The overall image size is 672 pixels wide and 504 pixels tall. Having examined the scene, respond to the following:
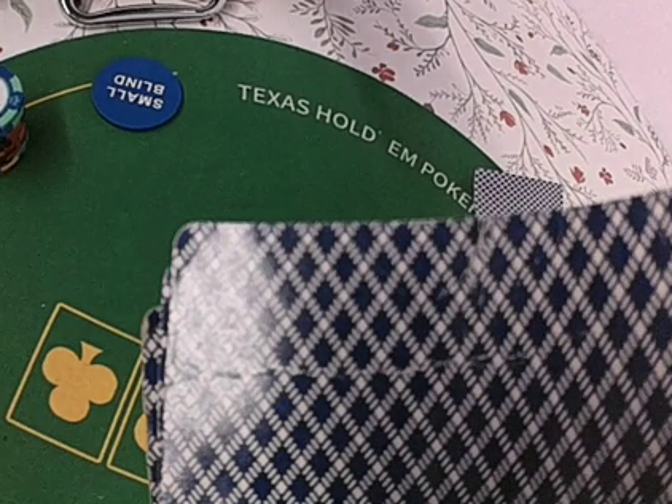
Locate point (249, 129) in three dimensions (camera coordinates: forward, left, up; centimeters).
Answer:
(28.5, 4.7, 6.6)

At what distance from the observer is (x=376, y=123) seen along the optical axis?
1.062ft

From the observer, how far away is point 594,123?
44.0cm

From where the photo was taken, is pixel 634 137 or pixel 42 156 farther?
pixel 634 137

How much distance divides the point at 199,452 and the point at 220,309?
0.054 feet

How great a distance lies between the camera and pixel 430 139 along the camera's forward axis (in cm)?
33.7

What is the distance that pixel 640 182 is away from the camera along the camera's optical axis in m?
0.44

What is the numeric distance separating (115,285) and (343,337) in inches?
7.68

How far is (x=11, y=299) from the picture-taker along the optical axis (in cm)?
20.1

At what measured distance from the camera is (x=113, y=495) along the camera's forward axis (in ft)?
0.62

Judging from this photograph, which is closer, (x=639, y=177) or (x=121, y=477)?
(x=121, y=477)

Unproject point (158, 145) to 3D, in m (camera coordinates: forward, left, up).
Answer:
(0.259, 0.089, 0.053)

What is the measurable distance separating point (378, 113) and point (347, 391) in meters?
0.29

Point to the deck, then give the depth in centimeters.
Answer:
(449, 412), 5.2 centimeters

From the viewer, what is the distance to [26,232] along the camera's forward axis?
0.21 m

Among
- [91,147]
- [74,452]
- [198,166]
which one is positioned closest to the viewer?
[74,452]

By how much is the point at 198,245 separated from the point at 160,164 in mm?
213

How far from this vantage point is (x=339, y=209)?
287 millimetres
